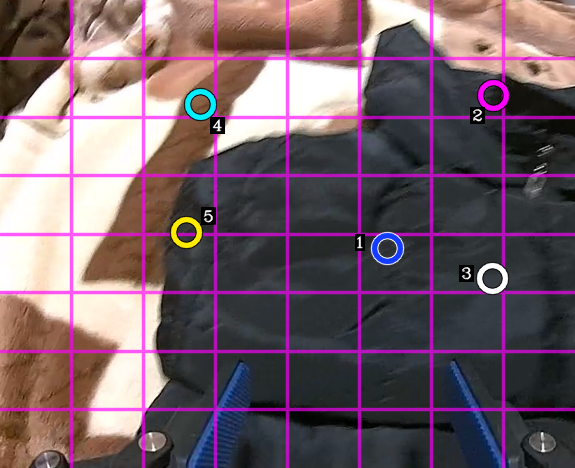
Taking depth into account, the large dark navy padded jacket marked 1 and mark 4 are 27 cm apart.
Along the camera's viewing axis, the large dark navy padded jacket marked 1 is 20 cm out.
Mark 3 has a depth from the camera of 17 cm.
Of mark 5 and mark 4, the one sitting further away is mark 4.
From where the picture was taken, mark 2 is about 25 cm away.
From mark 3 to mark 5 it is 17 cm.
